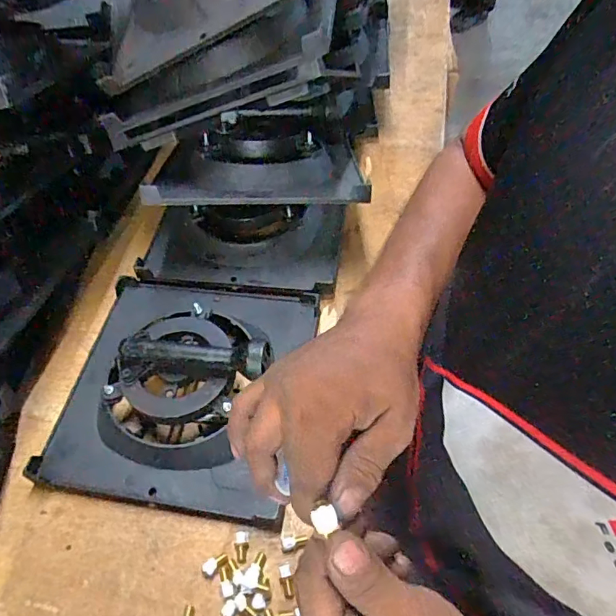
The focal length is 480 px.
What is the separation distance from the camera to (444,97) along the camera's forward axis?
970 mm

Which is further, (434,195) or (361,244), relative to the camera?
(361,244)

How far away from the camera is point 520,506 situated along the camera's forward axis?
22.8 cm

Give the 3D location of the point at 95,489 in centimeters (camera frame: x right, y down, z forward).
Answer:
(-24.2, 20.7, 53.1)

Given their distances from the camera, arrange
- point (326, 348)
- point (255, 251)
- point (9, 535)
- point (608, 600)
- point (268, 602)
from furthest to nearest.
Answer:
1. point (255, 251)
2. point (9, 535)
3. point (268, 602)
4. point (326, 348)
5. point (608, 600)

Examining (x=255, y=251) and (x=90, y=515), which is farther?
(x=255, y=251)

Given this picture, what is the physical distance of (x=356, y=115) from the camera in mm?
866

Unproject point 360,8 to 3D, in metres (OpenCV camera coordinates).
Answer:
(0.081, -0.467, 0.764)

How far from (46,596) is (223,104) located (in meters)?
0.579

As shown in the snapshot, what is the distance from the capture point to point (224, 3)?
0.541 metres

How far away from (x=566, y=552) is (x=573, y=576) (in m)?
0.010

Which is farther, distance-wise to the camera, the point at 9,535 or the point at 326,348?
the point at 9,535

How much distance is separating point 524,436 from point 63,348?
2.092 feet

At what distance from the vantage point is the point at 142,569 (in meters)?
0.494

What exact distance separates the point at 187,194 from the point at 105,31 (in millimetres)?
244

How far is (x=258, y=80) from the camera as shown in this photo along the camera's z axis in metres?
0.560

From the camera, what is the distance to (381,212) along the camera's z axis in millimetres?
785

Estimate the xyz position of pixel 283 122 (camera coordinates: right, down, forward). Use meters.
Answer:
(-0.038, -0.276, 0.721)

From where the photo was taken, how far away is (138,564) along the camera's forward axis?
0.496 meters

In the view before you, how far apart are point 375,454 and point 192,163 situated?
0.529 m

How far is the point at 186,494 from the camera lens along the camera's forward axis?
1.733ft

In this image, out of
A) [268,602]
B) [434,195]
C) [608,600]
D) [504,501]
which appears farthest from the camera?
[268,602]

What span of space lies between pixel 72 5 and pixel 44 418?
1.740ft
